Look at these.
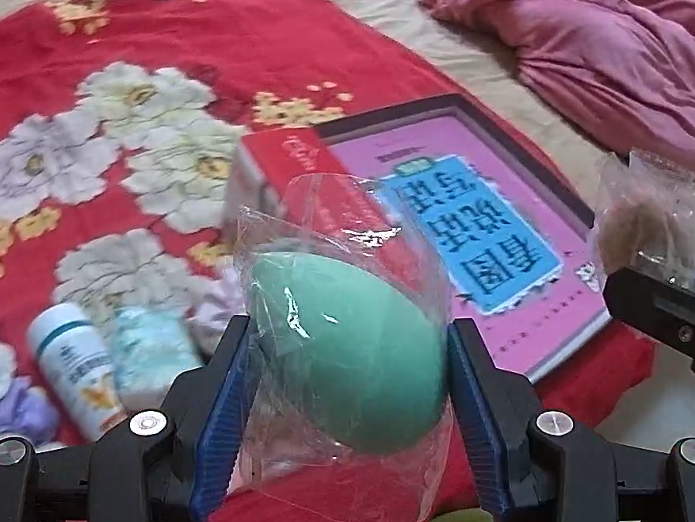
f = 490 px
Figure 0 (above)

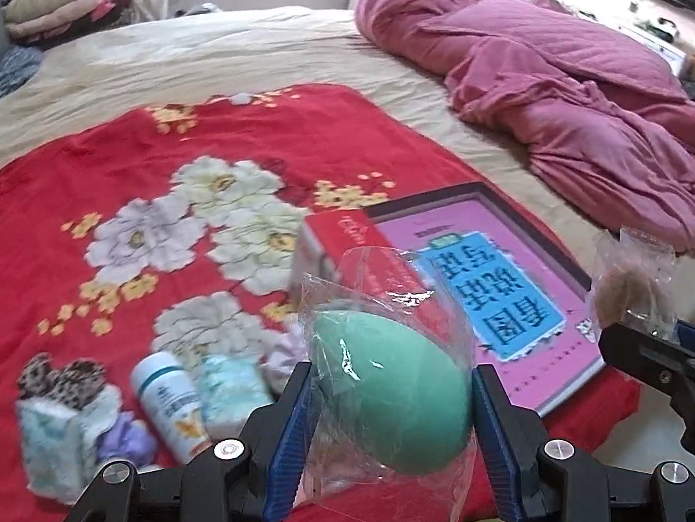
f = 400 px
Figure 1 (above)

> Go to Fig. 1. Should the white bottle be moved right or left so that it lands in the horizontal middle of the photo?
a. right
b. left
a
